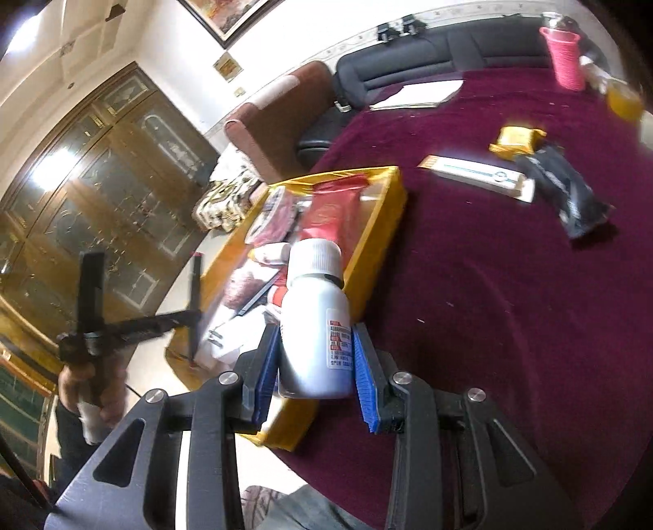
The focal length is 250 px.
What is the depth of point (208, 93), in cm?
196.9
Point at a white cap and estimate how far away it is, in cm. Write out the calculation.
Position in the image: (311, 256)
Opposite edges: (289, 263), (341, 262)
Size in pixels = √((341 - 289)² + (263 - 262)²) = 52 px
Actual size ≈ 2.8 cm
Distance = focal length · actual size / size in pixels = 250 · 2.8 / 52 = 13.5 cm
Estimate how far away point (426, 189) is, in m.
0.272
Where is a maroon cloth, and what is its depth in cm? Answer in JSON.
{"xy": [486, 297], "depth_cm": 16.4}
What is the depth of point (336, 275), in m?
0.127
